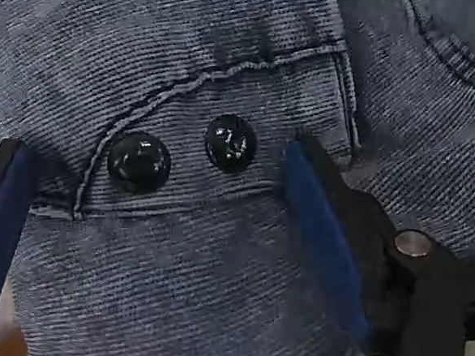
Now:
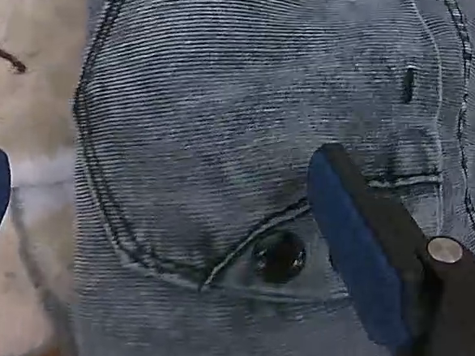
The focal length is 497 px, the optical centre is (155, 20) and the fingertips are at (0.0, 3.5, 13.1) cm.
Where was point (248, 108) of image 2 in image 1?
[68, 13]
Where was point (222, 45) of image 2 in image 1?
out of view
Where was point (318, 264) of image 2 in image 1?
[194, 165]
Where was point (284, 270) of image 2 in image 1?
[149, 176]
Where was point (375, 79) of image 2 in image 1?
out of view
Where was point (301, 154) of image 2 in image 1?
[135, 46]
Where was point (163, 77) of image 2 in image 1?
out of view
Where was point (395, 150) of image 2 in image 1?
[270, 22]
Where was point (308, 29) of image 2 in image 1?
out of view
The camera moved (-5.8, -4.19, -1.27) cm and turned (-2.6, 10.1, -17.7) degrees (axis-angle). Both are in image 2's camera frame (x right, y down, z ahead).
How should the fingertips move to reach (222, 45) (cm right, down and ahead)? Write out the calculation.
Match in image 1: out of view, so can't triangulate
Depth by eye ≈ 14.4 cm
Right of the camera = (x - centre x) · depth / focal length = (222 - 155) · 14.4 / 497 = 1.9 cm
Down from the camera = (y - centre y) · depth / focal length = (45 - 20) · 14.4 / 497 = 0.7 cm
Offset = (right, down, depth) - fingertips = (1.9, 0.7, 14.4) - (0.0, 3.5, 13.1) = (1.9, -2.8, 1.3) cm
Would the fingertips close on that exact spot? no
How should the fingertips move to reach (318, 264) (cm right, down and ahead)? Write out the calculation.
Match in image 1: (194, 165)
Lens distortion: too large to triangulate
Depth by eye ≈ 11.9 cm
Right of the camera ≈ 4.5 cm
Down from the camera ≈ 6.7 cm
Offset = (right, down, depth) - fingertips = (4.5, 6.7, 11.9) - (0.0, 3.5, 13.1) = (4.5, 3.2, -1.2) cm
Would the fingertips close on that exact spot? no
